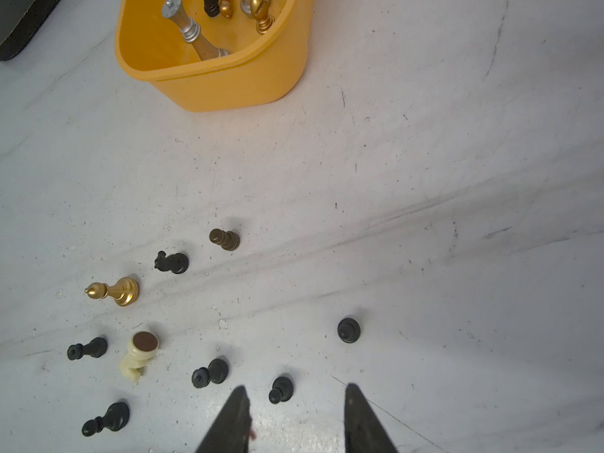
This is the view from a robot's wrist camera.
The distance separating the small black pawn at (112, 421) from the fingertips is 221 mm.
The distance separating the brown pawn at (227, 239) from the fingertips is 149 mm.
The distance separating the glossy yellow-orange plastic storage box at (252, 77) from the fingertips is 207 mm.
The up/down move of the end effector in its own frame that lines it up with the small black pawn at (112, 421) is 138 mm down.
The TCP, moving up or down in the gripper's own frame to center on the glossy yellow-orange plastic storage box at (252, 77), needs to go 100 mm up.
